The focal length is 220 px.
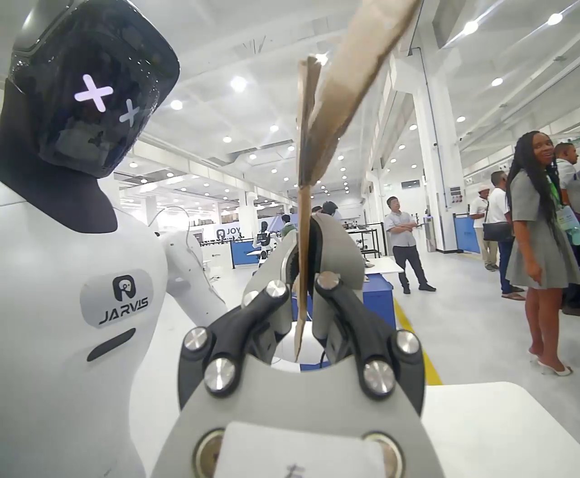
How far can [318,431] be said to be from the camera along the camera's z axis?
0.158 feet

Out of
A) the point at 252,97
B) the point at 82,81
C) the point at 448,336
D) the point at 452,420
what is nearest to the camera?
the point at 82,81

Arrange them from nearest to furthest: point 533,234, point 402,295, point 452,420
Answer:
point 452,420, point 533,234, point 402,295

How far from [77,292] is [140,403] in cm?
199.7

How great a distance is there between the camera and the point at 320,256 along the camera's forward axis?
9.9 cm

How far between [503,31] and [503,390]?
4873 mm

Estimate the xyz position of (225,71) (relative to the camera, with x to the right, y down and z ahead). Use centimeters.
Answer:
(-119.9, -244.7, 333.5)

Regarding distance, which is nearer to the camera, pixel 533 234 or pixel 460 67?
pixel 533 234

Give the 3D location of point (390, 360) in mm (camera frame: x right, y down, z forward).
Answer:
(27, 40, 64)

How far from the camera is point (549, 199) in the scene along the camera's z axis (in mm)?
1293

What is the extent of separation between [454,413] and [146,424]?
1781 mm

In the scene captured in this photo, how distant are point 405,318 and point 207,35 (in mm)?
4381

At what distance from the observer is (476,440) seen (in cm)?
46.7

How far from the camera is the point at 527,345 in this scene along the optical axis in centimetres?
175.8

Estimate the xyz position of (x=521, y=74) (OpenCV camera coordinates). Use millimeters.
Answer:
(4038, -2808, 3751)

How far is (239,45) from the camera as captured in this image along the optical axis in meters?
2.971

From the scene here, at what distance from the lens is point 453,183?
11.966ft

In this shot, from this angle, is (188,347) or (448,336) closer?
(188,347)

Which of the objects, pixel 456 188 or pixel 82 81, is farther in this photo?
pixel 456 188

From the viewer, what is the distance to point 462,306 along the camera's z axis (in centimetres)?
266.8

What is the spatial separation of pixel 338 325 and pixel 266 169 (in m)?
6.692

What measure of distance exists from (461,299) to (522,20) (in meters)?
4.112

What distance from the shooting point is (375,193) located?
6.095 m
